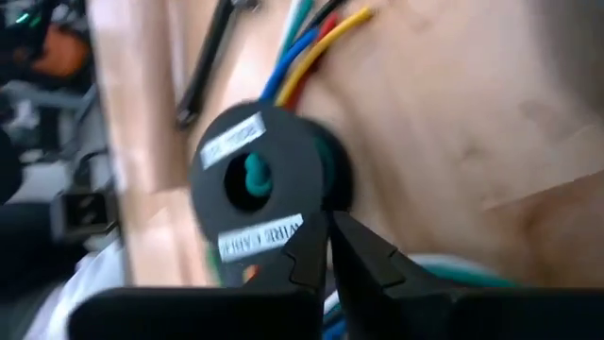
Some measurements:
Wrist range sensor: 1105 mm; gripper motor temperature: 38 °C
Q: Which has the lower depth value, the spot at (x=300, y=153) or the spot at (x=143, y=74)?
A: the spot at (x=300, y=153)
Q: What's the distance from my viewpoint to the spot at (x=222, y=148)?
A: approximately 12.9 cm
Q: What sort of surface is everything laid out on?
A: The things are on a light brown, wooden-looking surface.
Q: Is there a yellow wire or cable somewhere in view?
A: Yes, there is a yellow one in view.
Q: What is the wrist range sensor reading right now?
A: The wrist range sensor reads 1105 mm.
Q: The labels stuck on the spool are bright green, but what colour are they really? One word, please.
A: White
